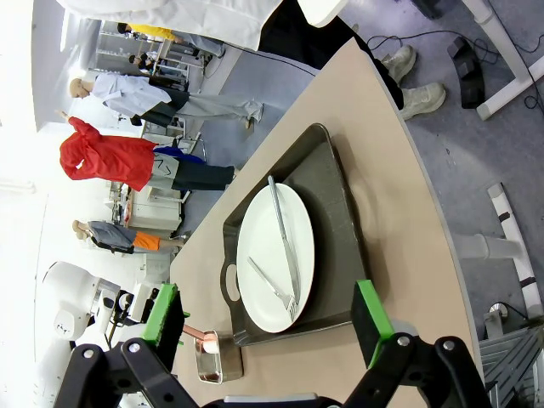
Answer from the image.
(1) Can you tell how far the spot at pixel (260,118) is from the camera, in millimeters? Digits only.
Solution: 2559
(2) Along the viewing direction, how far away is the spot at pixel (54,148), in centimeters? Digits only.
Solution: 435.0
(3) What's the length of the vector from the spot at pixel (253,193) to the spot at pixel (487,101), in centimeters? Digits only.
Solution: 94.4
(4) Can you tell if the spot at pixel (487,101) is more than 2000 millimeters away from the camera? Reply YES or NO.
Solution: NO
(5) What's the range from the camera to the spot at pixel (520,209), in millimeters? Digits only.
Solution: 813
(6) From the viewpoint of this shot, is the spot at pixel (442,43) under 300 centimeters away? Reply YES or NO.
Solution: YES
